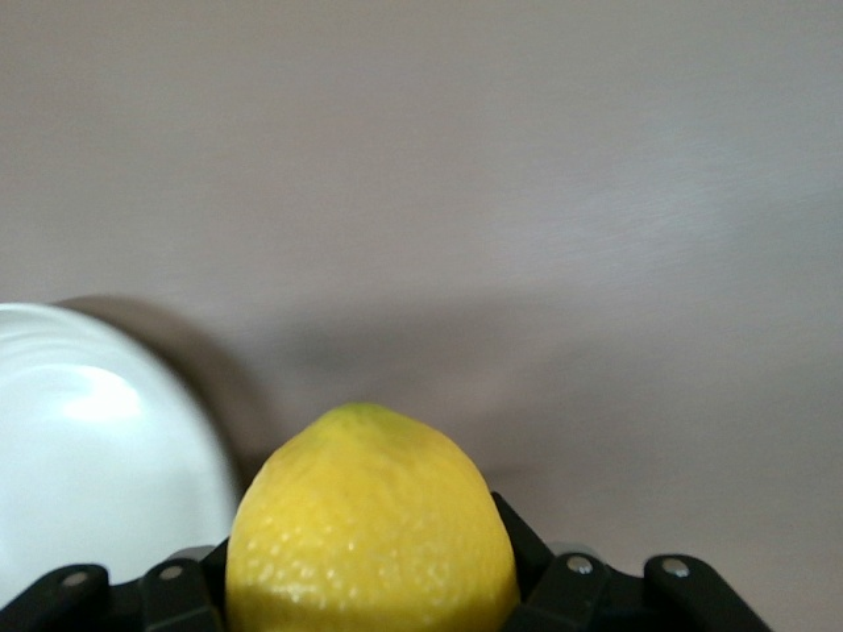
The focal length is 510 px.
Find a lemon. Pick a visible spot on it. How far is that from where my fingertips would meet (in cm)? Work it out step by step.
Where the fingertips would meet: at (391, 503), depth ≈ 16.4 cm
Lemon: at (366, 529), depth ≈ 10.2 cm
Forward = object depth − fingertip depth = 10.2 − 16.4 = -6.2 cm
Right of the fingertips ≈ -0.1 cm
Down from the fingertips ≈ -1.7 cm
Straight-line distance = √(forward² + right² + down²) = √((-6.2)² + (-0.1)² + (-1.7)²) = 6.4 cm
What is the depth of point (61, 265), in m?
0.226
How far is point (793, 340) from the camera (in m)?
0.188
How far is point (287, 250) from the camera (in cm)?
21.2
